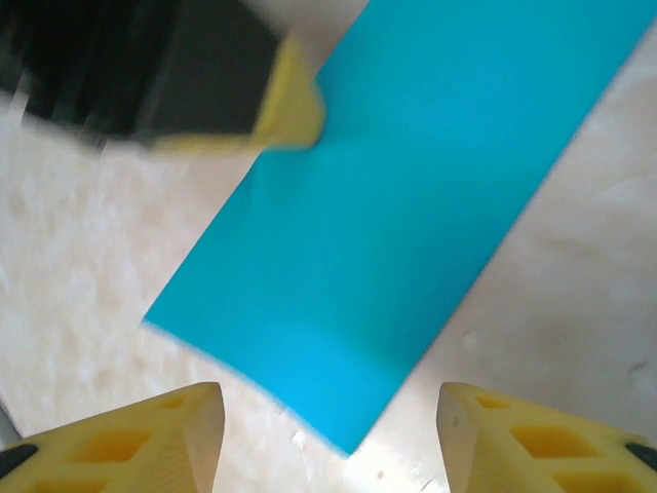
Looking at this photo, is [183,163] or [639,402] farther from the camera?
[183,163]

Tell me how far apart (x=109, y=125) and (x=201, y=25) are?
3.9 cm

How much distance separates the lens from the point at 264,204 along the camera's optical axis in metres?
0.178

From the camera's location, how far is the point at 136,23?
11.0 cm

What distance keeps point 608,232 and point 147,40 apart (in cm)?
15.5

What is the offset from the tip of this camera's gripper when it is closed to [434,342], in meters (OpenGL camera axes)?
(0.039, 0.001, -0.058)

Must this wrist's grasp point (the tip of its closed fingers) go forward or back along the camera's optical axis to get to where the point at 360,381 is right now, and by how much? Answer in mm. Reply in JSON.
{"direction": "forward", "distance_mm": 64}

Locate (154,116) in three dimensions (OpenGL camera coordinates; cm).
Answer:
(-4.9, 3.8, -11.3)

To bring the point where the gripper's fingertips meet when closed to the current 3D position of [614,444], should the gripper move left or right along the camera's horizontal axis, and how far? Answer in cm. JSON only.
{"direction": "right", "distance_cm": 4.5}

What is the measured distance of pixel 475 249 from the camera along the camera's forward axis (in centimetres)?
14.9

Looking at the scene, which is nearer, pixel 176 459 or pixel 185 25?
pixel 176 459

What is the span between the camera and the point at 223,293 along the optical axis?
0.585ft

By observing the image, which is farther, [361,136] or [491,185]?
[361,136]

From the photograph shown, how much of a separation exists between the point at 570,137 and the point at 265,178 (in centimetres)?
12.0

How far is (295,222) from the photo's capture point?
0.570ft

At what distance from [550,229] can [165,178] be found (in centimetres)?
18.7

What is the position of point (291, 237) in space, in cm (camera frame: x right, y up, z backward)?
(-1.6, 0.6, -17.3)

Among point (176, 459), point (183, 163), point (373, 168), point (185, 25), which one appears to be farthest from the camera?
point (183, 163)

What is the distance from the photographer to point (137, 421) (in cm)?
7.2

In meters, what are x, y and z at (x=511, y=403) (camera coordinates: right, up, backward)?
(0.036, -0.030, -0.078)

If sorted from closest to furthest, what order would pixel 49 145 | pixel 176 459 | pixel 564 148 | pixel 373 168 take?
pixel 176 459 → pixel 564 148 → pixel 373 168 → pixel 49 145

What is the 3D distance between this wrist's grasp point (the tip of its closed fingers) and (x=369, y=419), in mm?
70

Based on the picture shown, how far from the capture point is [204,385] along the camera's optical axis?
87 mm

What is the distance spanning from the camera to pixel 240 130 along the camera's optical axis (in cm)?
12.6

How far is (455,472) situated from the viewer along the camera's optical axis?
0.275ft

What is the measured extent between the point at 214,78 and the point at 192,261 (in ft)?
0.292

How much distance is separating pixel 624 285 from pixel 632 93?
0.065 metres
